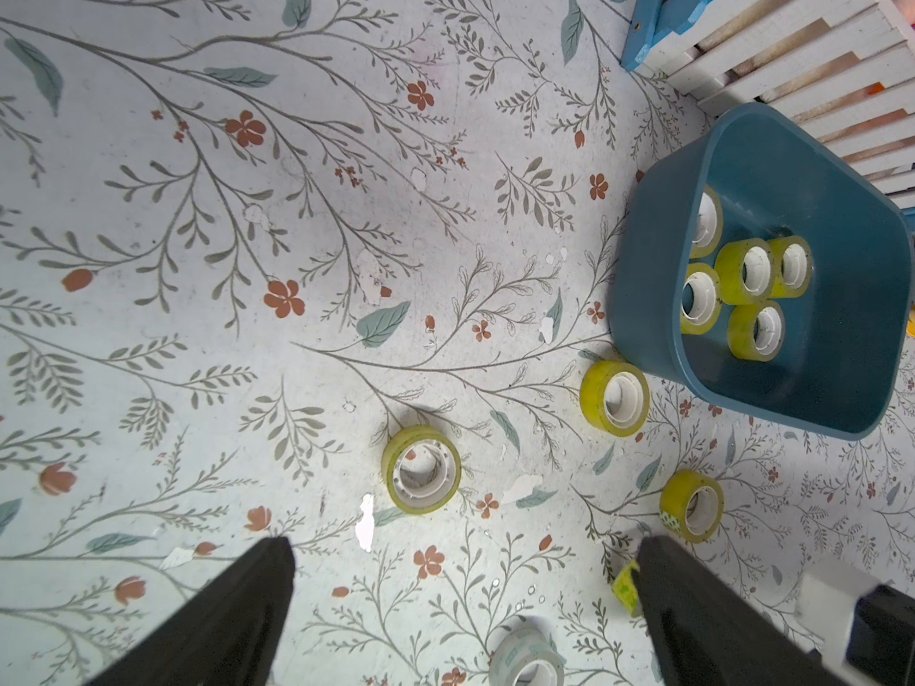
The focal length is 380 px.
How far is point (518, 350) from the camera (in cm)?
25.0
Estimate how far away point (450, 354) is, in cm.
23.0
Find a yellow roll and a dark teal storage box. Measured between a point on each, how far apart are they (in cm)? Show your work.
Yellow roll: pixel (614, 396), depth ≈ 27.0 cm
Dark teal storage box: pixel (778, 179), depth ≈ 28.0 cm
Difference in the image plane ≈ 19.3 cm
Depth difference = 28.0 − 27.0 = 1.0 cm
Distance = √(difference in the image plane² + depth difference²) = √(19.3² + 1.0²) = 19.3 cm
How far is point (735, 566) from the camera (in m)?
0.349
